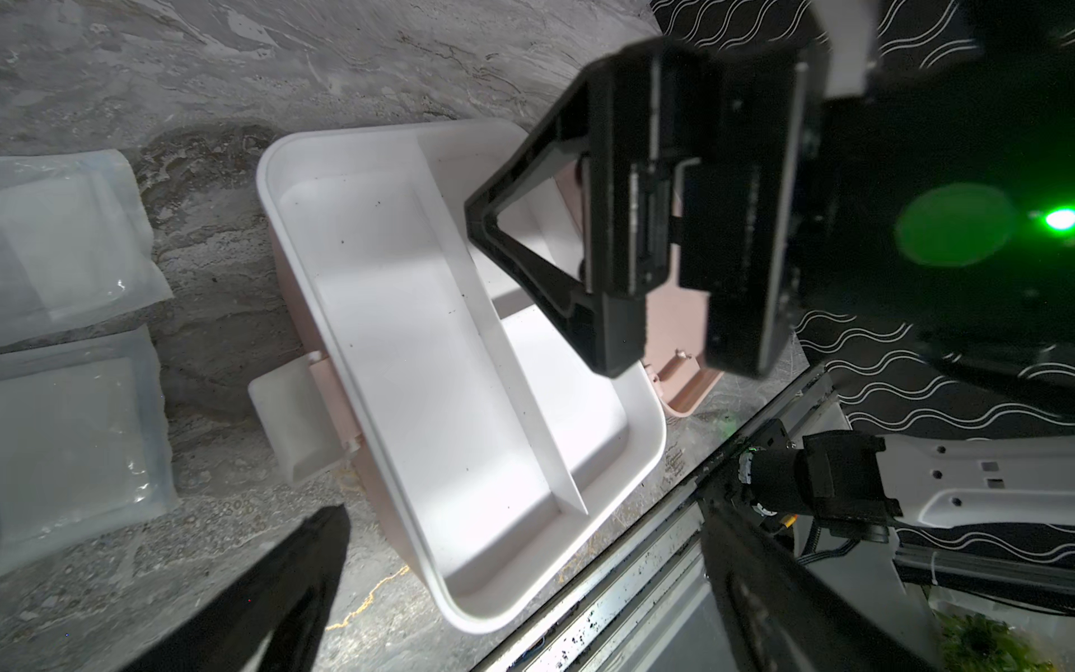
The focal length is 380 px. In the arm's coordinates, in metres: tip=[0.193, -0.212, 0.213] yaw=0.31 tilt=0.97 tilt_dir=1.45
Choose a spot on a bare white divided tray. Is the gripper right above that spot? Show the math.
Bare white divided tray: pixel (513, 444)
Going straight down, the gripper lands at: (377, 497)
Error right in the picture ≈ 0.051 m
Error up in the picture ≈ 0.028 m
Picture right, in the arm's axes = (cos(yaw), sin(yaw)) = (cos(0.31), sin(0.31)) = (0.952, 0.305)
Picture up, in the arm's axes = (-sin(yaw), cos(yaw)) = (-0.305, 0.952)
Move = error right * picture right + error up * picture up = 0.051 * (0.952, 0.305) + 0.028 * (-0.305, 0.952) = (0.040, 0.042) m
Goal = tip + move = (0.193, -0.212) + (0.040, 0.042) = (0.233, -0.170) m
Length of the move = sqrt(0.040^2 + 0.042^2) = 0.058 m
Lined up (within 0.02 m)? 0.058 >= 0.02, so no
